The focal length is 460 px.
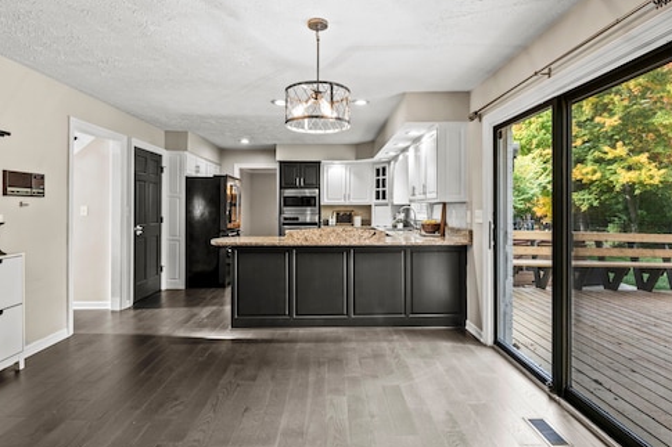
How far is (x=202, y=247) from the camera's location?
24.2 ft

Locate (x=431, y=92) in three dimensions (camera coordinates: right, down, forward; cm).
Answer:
(99, -137, 481)

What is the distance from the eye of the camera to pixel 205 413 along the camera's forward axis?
9.32 feet

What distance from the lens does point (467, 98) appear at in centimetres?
482

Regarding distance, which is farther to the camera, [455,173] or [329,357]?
[455,173]

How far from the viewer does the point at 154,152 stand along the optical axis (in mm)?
6624

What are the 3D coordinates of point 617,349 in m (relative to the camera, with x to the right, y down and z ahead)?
(1.62, 0.72, 2.69)

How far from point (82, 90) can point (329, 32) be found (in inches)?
117

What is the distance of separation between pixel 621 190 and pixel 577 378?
1.27 m

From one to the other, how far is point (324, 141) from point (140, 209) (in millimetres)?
3571

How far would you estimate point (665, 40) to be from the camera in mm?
2049

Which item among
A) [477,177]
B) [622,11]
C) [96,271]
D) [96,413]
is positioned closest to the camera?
[622,11]

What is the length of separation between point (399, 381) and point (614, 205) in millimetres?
1833

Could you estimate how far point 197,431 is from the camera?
2608 mm

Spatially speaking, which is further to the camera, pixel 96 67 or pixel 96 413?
pixel 96 67

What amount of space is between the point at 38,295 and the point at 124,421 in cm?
210

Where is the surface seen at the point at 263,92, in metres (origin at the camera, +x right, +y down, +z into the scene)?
(-0.76, -1.39, 4.87)

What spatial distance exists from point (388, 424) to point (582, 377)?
131 centimetres

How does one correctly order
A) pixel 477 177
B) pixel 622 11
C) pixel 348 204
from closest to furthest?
pixel 622 11 < pixel 477 177 < pixel 348 204

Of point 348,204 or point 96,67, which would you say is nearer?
point 96,67

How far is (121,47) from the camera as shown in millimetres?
3515

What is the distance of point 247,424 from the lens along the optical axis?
2.70 m

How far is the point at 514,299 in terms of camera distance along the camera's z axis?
4.76m
